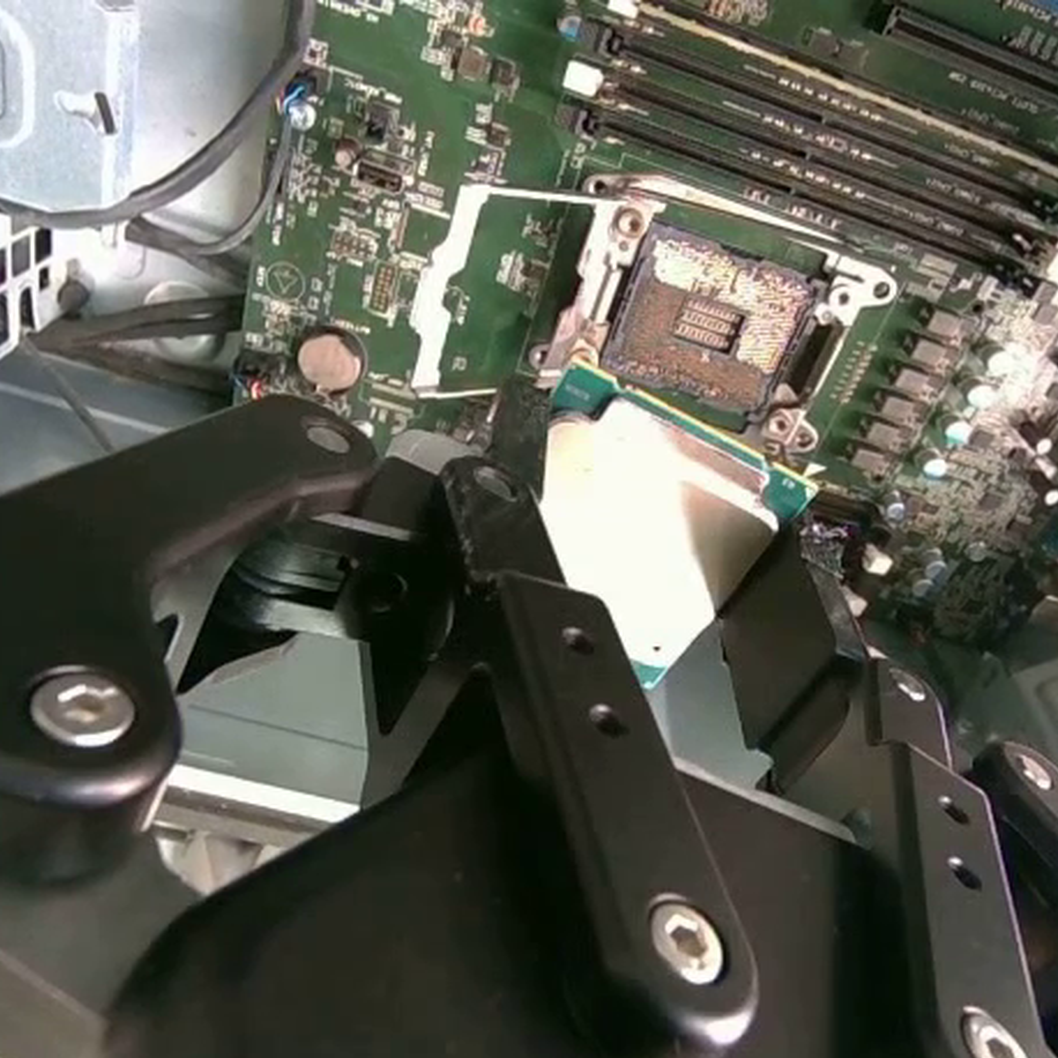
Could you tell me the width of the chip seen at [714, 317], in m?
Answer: 0.059 metres
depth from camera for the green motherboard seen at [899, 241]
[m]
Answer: 0.277 metres
